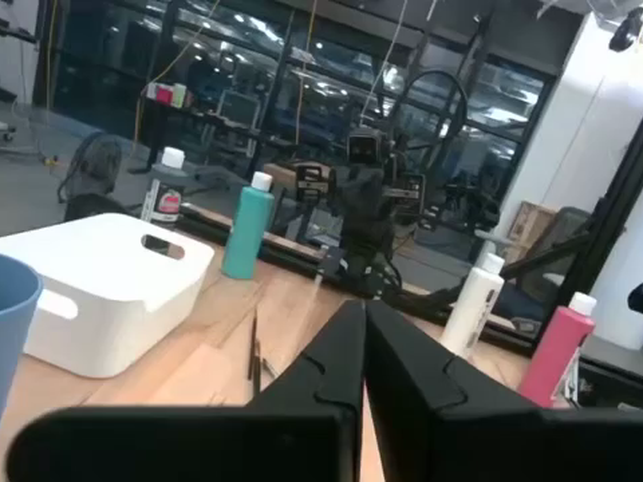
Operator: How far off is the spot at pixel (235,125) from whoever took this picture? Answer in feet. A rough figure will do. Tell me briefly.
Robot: I'd say 14 feet.
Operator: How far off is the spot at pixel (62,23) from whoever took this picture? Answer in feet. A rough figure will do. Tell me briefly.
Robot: I'd say 14 feet.
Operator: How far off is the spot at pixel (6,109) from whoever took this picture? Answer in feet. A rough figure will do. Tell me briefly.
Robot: I'd say 13 feet.
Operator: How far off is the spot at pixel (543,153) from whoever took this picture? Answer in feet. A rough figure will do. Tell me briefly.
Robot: I'd say 14 feet.
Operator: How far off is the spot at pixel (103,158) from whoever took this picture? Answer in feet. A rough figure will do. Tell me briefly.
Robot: I'd say 10 feet.
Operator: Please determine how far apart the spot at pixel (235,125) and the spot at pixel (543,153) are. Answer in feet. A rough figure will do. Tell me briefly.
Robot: Just about 10 feet.
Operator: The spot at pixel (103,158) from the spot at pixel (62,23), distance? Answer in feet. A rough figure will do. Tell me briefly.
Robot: I'd say 8 feet.
